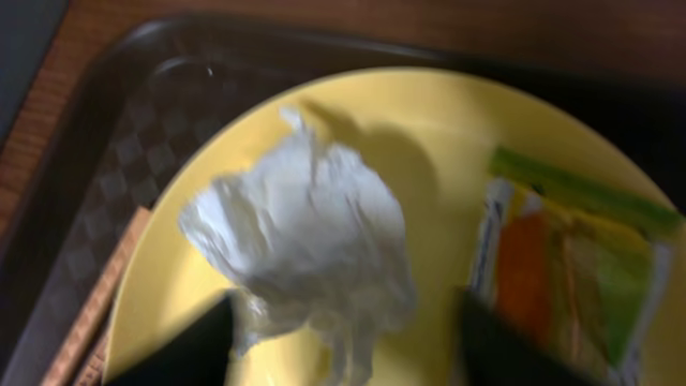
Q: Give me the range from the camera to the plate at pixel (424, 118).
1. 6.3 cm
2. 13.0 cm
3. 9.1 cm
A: 2
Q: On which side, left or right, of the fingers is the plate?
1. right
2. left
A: 1
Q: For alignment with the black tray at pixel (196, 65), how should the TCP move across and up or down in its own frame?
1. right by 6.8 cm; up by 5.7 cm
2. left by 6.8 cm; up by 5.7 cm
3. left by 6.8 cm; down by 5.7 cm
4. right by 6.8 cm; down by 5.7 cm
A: 2
